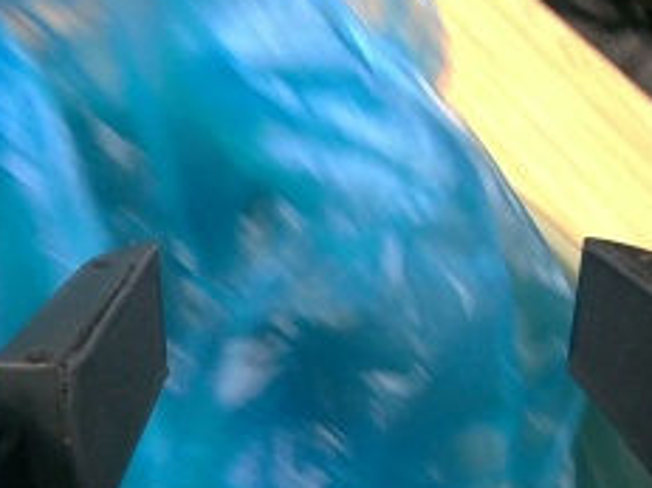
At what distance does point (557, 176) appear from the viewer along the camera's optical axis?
0.424 m

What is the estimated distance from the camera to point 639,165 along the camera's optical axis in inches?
17.25

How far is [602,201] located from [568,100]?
9.7 cm

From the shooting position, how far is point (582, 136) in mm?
447

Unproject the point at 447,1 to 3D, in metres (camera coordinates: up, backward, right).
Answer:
(0.208, -0.521, 0.103)

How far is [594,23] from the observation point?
62.23 inches

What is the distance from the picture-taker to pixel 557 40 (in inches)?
19.94

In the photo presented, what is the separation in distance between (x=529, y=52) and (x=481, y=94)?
0.072m

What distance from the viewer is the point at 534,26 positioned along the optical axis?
1.687ft

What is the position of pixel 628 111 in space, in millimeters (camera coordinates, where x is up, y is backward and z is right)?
(101, -468, 229)

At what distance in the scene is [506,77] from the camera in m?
0.475

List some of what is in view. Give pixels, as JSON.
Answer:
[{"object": "blurred bag", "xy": [280, 176]}]

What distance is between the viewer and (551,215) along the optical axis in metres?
0.405
